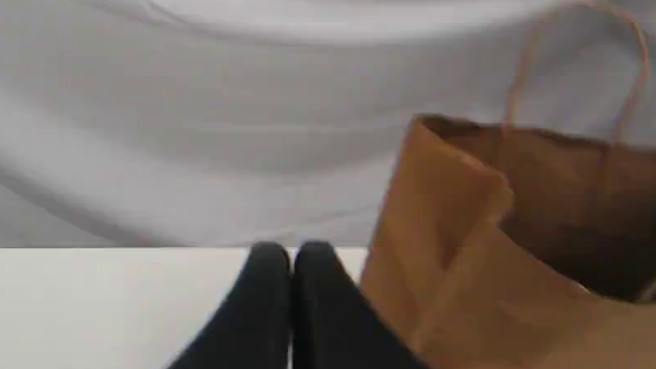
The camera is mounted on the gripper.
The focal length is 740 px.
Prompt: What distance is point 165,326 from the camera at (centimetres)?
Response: 67.7

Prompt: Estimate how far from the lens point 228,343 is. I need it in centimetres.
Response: 8.5

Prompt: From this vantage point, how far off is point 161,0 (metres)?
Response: 0.709

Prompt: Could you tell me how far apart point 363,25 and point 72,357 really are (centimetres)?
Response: 40.6

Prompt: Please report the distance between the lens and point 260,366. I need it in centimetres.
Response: 8.1

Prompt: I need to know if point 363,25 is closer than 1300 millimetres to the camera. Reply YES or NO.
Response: YES

